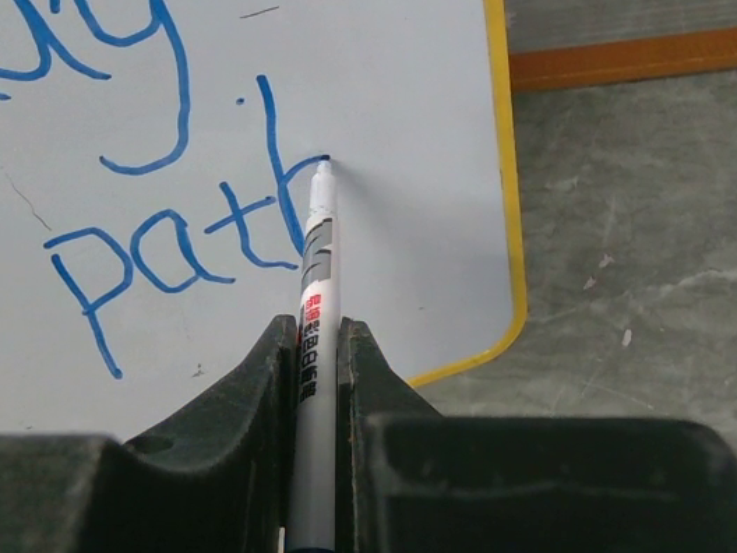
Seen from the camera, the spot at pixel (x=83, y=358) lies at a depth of 22.3 cm.
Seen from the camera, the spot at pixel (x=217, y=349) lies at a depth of 23.6 cm.
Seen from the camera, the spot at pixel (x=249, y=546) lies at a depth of 7.5 cm.
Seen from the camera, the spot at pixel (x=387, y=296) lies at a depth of 23.8 cm.
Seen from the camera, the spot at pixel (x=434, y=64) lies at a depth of 18.5 cm.
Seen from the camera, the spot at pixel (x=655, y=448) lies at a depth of 3.5 cm.
